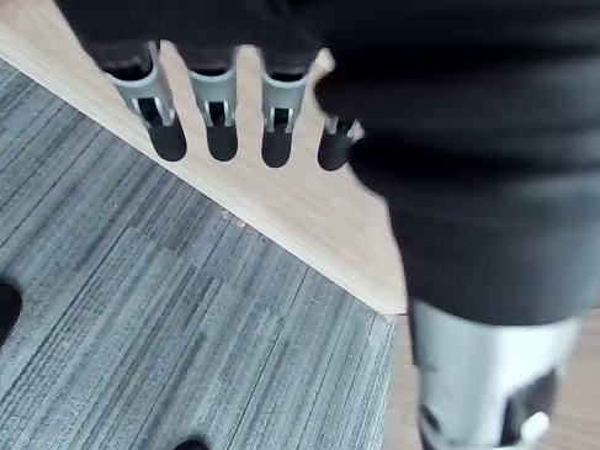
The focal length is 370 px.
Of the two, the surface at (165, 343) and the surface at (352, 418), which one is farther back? surface at (352, 418)
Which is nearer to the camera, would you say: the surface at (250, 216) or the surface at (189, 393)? surface at (189, 393)
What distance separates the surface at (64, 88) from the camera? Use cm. 52.7
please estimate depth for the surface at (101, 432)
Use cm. 48.7
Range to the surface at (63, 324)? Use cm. 49.0
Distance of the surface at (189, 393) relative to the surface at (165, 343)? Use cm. 8.5
